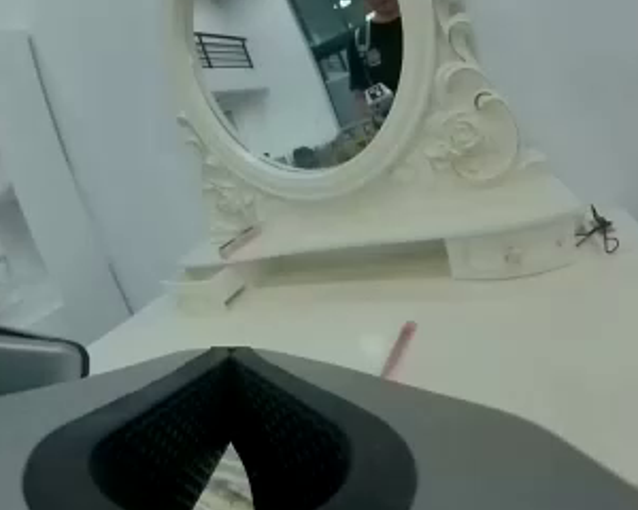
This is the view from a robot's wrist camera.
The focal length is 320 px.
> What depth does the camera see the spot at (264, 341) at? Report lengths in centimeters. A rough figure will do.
Around 50 centimeters
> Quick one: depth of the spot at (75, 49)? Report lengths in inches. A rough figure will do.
Around 29 inches
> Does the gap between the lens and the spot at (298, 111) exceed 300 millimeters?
Yes
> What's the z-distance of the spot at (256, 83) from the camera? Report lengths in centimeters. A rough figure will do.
Around 59 centimeters
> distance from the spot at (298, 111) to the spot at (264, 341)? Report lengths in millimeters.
Around 431 millimeters
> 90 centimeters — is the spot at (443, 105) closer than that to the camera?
Yes
